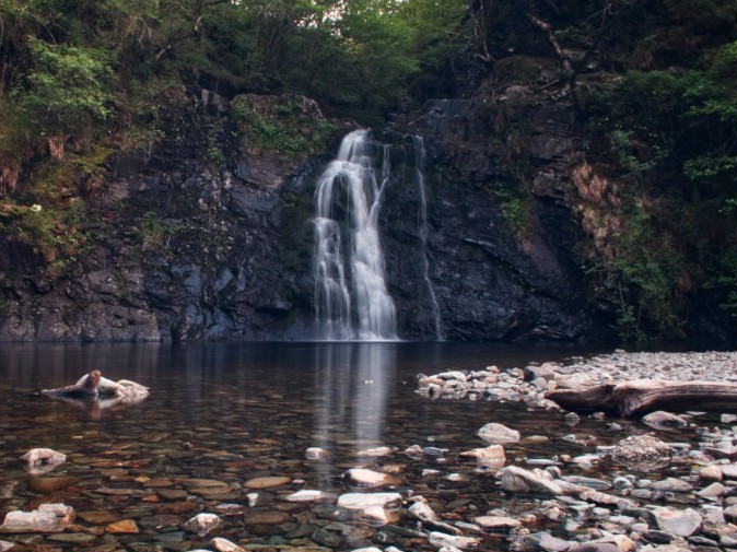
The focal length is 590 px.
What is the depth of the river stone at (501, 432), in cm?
509.4
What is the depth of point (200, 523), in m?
2.832
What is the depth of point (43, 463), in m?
3.943
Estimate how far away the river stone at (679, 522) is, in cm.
278.9
